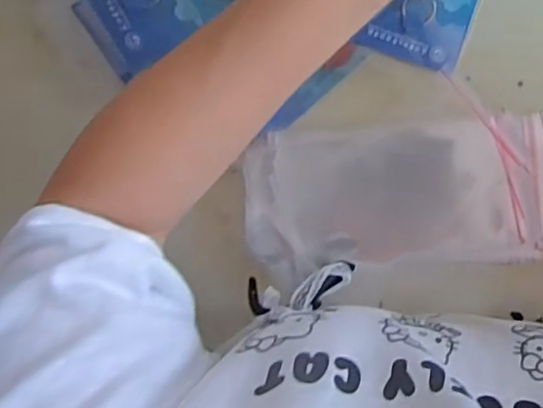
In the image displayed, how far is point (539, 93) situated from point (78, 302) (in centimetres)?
31.3

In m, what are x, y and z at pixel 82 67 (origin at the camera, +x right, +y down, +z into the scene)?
(-0.128, -0.100, 0.447)

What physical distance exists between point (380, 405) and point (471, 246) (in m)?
0.168

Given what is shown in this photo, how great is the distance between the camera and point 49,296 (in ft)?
0.982

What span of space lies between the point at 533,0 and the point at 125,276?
1.052 feet

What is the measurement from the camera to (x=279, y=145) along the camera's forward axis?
41.5cm

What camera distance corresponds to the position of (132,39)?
0.407 meters

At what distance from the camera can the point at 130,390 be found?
283mm

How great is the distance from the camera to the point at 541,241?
1.263 feet

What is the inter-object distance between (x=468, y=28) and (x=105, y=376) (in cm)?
30.8

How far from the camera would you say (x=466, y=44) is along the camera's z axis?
389 mm

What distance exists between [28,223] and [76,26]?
0.561ft

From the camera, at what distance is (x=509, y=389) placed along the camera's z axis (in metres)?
0.278

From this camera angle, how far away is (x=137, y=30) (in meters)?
0.405

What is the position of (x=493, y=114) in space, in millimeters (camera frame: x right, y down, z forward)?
(159, -63, 380)

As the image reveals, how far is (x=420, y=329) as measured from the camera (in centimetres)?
32.6

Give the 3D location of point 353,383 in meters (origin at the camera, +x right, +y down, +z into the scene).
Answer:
(0.042, 0.085, 0.283)
